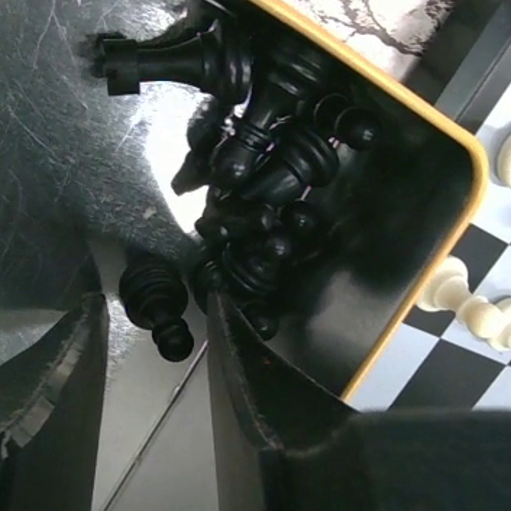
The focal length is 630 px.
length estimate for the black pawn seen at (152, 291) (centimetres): 3
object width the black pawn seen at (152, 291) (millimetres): 16
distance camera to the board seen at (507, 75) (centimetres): 14
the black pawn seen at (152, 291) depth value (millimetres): 149
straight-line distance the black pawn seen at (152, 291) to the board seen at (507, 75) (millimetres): 95
